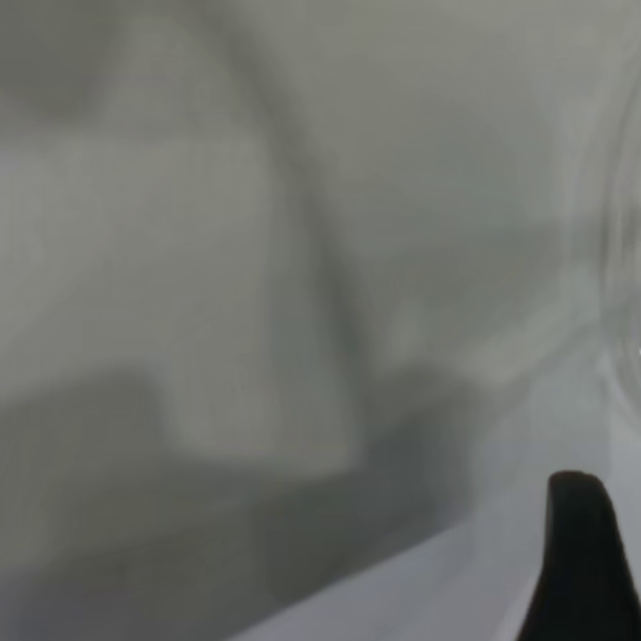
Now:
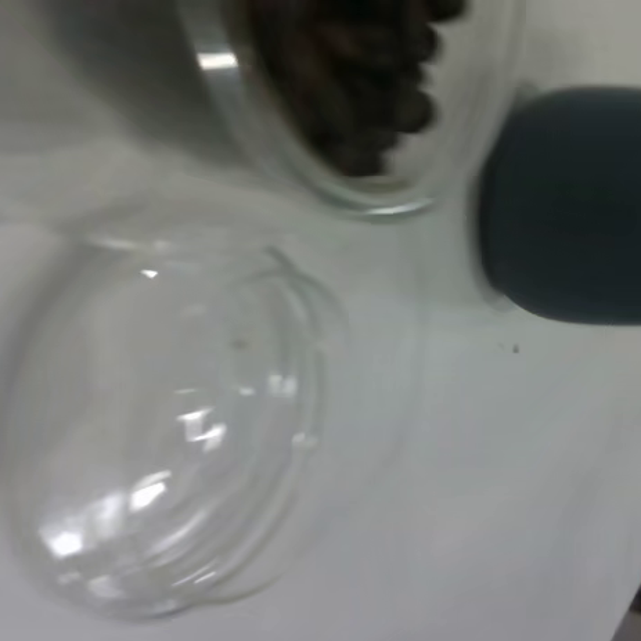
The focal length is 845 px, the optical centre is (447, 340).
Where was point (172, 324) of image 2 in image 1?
out of view
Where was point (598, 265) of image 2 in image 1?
out of view
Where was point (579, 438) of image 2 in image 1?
out of view
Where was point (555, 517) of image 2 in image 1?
out of view
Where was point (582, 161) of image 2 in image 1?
out of view
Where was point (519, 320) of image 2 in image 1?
out of view
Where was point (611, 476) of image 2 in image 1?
out of view
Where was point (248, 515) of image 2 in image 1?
out of view
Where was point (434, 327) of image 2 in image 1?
out of view
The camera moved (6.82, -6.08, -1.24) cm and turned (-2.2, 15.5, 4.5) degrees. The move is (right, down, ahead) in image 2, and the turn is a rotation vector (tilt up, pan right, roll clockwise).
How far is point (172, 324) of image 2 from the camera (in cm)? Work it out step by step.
Same point in image 1: out of view, so can't triangulate
Depth ≈ 19.4 cm
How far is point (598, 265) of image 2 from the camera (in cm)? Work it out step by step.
Same point in image 1: out of view, so can't triangulate
Depth ≈ 28.8 cm
